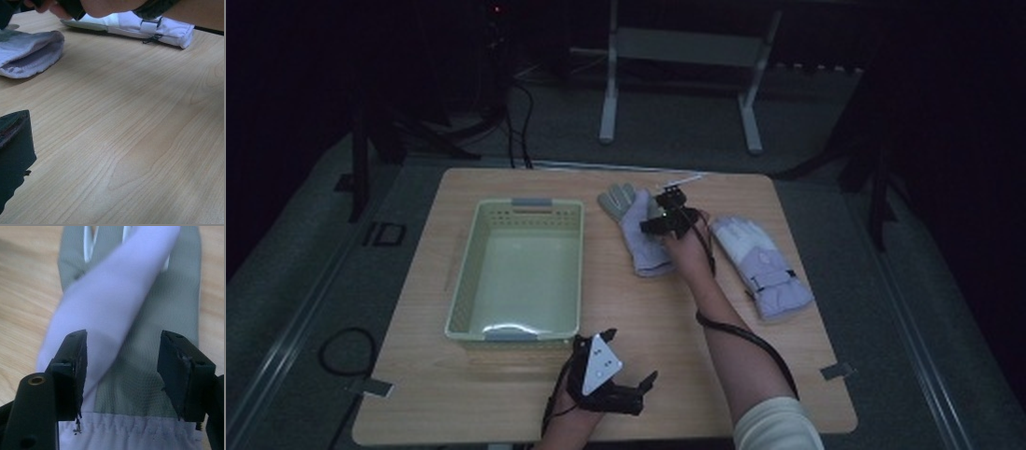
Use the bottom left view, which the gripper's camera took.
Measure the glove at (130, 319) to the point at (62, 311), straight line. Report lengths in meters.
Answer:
0.041 meters.
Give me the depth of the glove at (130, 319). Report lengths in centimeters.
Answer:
10.3 centimeters.
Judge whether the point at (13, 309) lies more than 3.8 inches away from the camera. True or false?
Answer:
True.
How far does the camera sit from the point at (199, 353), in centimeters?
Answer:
7.7 centimeters.
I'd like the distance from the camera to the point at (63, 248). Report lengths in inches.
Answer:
6.6 inches.
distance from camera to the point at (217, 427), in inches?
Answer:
2.5 inches.
